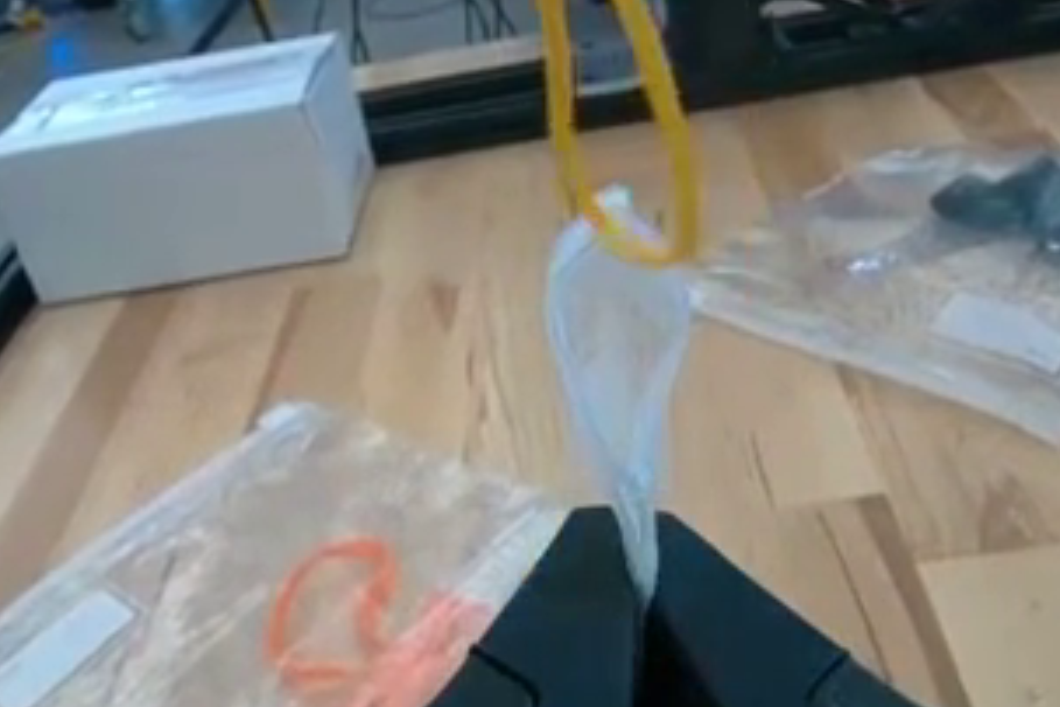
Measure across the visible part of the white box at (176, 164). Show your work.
Real size ~ 10.7 cm
Opposite edges: (160, 66), (195, 277)
Size in the image = sqrt((195 - 160)**2 + (277 - 66)**2) = 214 px
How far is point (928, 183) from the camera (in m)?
0.481
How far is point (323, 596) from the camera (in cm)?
34.7
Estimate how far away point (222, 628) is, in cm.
34.4
